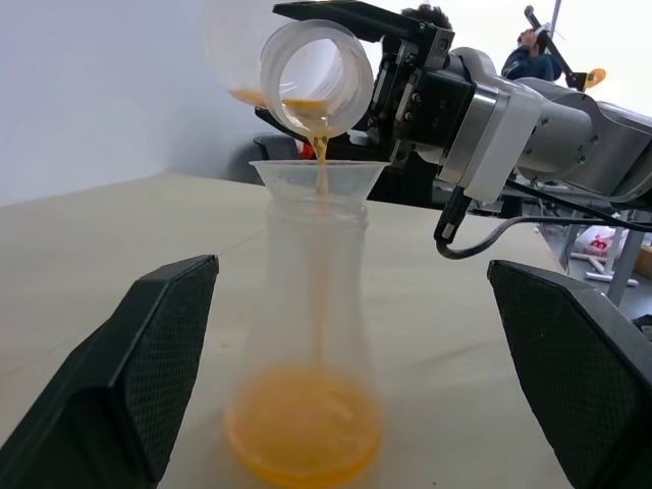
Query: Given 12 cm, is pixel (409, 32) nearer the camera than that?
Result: no
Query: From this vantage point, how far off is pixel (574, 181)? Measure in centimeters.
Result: 25 cm from the camera.
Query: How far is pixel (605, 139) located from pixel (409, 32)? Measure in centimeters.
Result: Roughly 14 cm.
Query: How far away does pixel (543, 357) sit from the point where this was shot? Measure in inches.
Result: Looks like 3 in.
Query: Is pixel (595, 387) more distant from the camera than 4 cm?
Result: yes
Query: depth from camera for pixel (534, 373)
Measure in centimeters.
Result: That's 8 cm.
